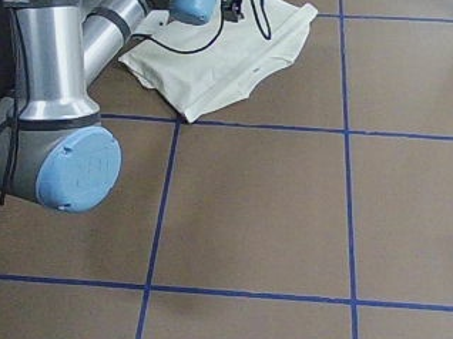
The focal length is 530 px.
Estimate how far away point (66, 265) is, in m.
1.04
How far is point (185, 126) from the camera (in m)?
1.24
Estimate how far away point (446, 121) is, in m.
1.25
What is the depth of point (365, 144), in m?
1.22
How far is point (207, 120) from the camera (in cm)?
125.1
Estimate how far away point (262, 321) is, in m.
0.98
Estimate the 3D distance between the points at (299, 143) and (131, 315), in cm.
51.9
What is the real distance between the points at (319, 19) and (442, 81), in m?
0.37
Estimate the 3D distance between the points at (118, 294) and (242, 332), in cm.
24.9
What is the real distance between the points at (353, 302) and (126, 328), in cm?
43.1
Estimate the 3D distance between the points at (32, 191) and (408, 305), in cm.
71.1
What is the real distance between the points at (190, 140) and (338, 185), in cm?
35.3
